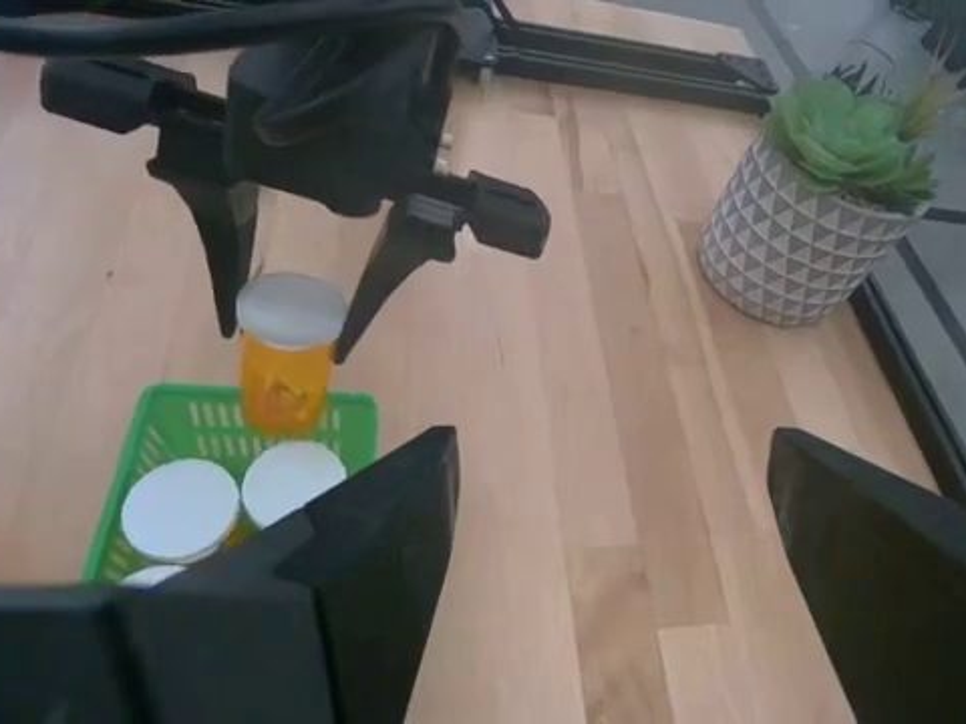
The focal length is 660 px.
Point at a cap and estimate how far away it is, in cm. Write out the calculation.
Position in the image: (290, 304)
Edge pixels: (238, 301), (345, 319)
Size in the image = sqrt((345 - 238)^2 + (319 - 301)^2) = 109 px
Real size: about 4.3 cm
Distance from the camera = focal length * real size / size in the image = 660 * 4.3 / 109 = 26.0 cm
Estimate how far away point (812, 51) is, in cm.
302.2
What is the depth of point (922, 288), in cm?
214.9
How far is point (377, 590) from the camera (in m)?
0.078
